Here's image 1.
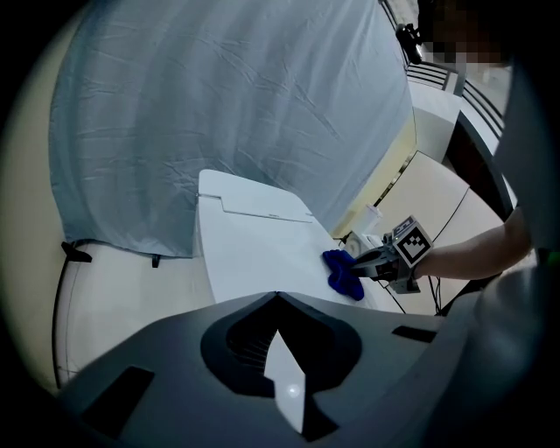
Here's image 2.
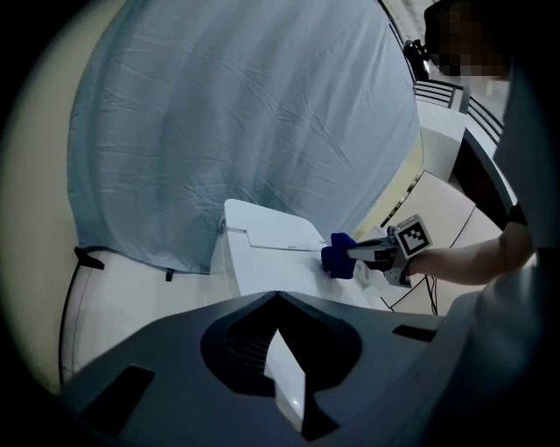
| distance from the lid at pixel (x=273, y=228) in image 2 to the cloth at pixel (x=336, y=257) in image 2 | 20cm |
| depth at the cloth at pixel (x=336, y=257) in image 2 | 33cm |
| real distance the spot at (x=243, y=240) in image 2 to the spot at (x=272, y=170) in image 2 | 32cm |
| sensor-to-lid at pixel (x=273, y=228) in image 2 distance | 39cm |
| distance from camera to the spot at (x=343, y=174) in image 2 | 66cm |
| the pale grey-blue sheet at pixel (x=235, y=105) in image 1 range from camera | 33cm |
